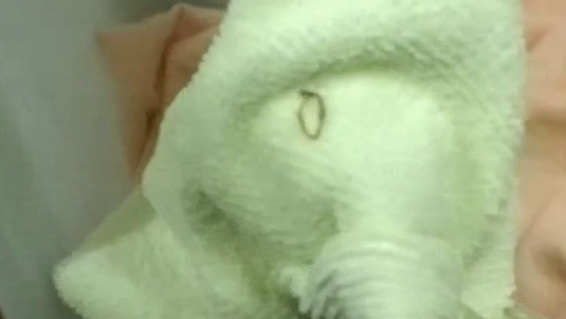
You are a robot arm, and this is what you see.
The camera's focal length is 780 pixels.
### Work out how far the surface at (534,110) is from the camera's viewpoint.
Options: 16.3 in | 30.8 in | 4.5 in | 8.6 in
8.6 in

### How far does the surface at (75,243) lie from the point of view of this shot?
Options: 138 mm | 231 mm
231 mm

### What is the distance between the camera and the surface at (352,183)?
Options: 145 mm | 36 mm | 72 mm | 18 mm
145 mm

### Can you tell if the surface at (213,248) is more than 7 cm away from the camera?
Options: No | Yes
Yes

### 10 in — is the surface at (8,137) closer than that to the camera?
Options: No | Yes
Yes

